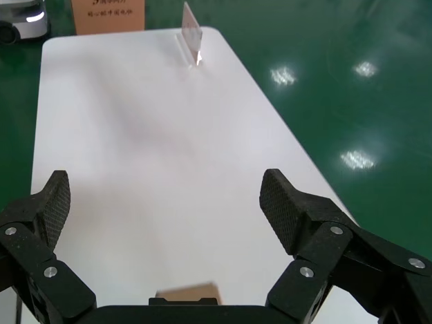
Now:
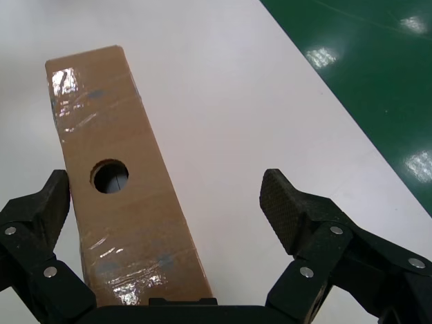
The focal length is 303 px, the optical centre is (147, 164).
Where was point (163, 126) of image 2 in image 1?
[216, 277]
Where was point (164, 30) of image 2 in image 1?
[220, 178]
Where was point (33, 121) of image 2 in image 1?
[98, 254]
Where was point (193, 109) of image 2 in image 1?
[245, 264]
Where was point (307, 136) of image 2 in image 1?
[359, 311]
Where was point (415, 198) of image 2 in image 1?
out of view
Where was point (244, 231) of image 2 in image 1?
out of view
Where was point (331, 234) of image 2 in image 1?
on the gripper
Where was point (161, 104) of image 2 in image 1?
[215, 254]
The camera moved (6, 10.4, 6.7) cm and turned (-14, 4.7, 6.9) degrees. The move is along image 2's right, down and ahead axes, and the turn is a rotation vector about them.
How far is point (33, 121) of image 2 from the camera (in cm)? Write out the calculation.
In image 1: (98, 254)
Lens distortion: small
Corrected for the turn = (98, 254) rotated by (14, -4.7, -6.9) degrees = (81, 185)
Parallax in y = 185 - 121 = 64 px
Pixels from centre = 185 - 164 = 21 px
Depth = (focal length * move down - pixels from centre * move ahead) / parallax = (303 * 10.4 - 21 * 6.7) / 64 = (3151.2 - 140.7) / 64 = 3010.5 / 64 = 47.0 cm
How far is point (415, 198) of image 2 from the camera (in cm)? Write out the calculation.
In image 1: out of view, so can't triangulate
Depth by eye ~ 37.5 cm
